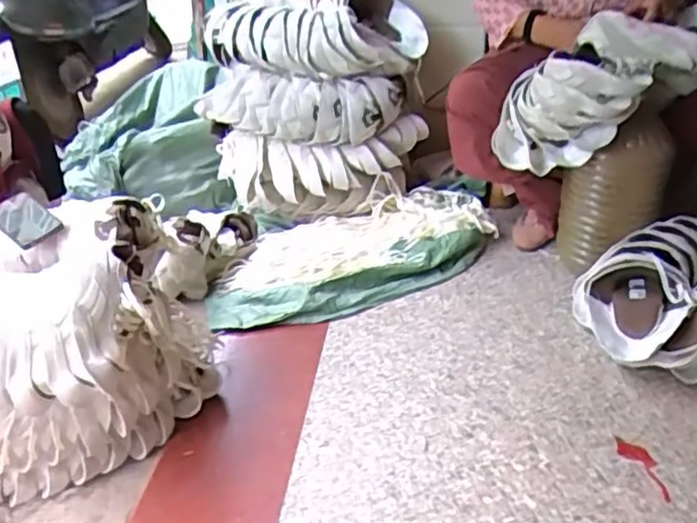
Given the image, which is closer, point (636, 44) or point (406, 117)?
point (636, 44)

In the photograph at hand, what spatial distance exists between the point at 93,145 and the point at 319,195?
942 millimetres

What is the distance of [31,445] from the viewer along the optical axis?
1.04m

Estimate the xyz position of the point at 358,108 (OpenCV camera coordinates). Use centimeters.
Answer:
(2.1, -32.5, 145.1)

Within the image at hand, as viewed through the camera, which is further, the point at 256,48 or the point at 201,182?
the point at 201,182

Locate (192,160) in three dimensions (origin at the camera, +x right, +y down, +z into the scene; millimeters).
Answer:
(-399, -259, 1751)

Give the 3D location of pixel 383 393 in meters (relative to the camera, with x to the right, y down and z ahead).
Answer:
(0.061, 0.229, 1.179)

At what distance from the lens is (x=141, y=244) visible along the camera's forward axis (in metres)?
1.12

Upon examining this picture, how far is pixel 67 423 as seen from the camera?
1024 mm

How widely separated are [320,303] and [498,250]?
0.42m

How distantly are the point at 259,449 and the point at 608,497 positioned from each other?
1.733ft

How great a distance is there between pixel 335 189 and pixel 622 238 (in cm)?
61.1

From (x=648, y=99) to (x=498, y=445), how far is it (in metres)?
0.70

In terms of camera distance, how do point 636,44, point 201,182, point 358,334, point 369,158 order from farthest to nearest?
point 201,182, point 369,158, point 358,334, point 636,44

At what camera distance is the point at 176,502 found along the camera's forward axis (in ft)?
3.38

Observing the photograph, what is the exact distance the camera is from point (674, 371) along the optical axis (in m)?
1.15

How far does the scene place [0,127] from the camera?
1553 millimetres

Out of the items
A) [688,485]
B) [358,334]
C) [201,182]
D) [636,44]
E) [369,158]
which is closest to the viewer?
[688,485]

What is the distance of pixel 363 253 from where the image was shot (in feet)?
4.88

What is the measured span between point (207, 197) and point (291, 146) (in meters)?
0.35

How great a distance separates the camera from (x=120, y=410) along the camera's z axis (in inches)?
41.53

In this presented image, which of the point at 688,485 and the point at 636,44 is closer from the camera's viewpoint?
the point at 688,485

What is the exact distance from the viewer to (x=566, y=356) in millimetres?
1228
